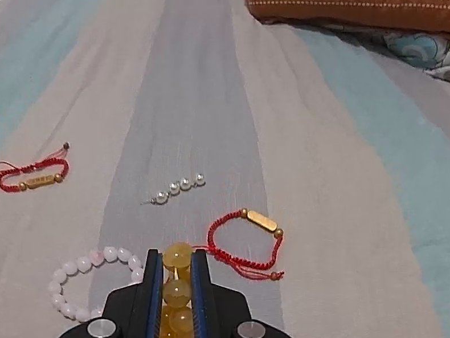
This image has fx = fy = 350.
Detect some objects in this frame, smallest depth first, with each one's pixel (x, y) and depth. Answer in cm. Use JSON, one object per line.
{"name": "white bead bracelet", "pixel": [94, 258], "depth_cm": 27.2}
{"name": "red string bracelet", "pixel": [249, 269], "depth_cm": 27.3}
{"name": "pearl hair clip", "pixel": [162, 197], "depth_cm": 31.9}

